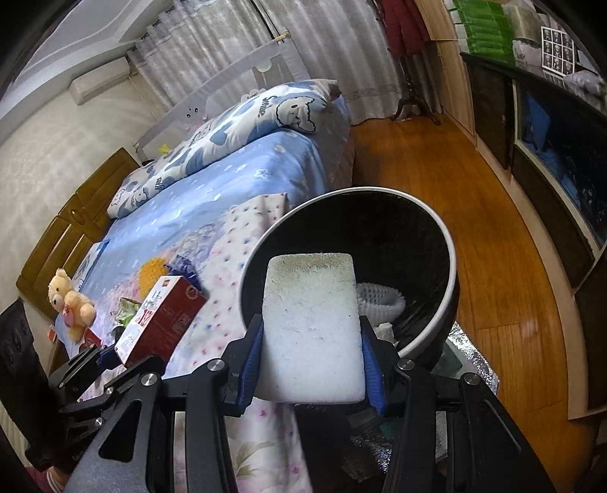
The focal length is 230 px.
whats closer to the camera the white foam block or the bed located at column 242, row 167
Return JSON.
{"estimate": "white foam block"}
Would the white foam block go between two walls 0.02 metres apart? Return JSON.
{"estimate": false}
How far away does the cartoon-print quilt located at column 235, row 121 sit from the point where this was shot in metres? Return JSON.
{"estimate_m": 0.824}
